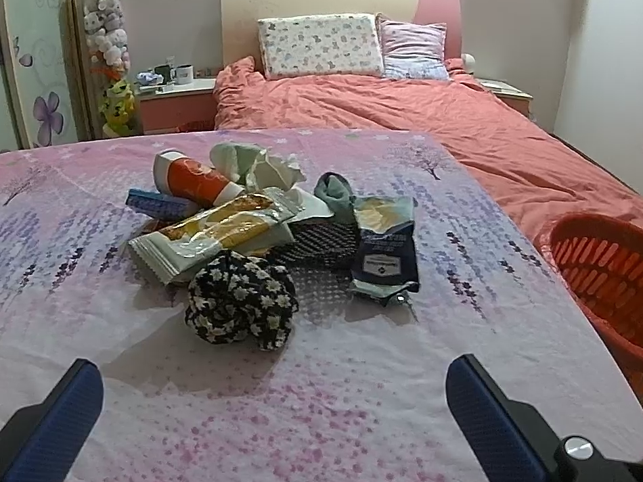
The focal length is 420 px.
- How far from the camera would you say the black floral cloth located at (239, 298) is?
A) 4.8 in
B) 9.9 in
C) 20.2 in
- B
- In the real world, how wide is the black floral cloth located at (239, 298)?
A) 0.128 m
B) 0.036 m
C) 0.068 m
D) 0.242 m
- C
